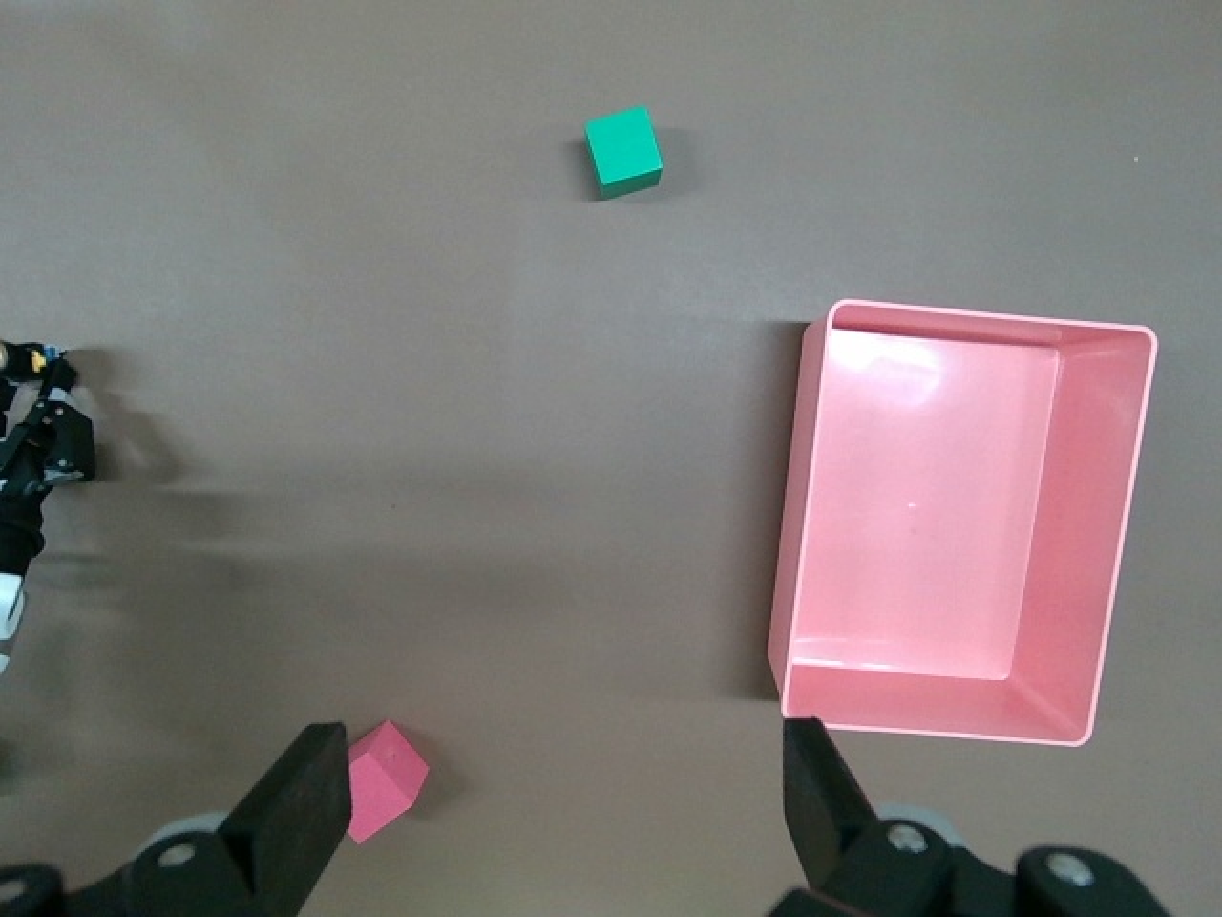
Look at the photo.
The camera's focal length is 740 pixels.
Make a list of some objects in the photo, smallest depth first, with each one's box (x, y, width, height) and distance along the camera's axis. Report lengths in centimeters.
green cube: [586, 107, 77, 92], 55.7 cm
pink cube: [348, 720, 82, 124], 59.9 cm
pink plastic bin: [769, 300, 388, 445], 64.2 cm

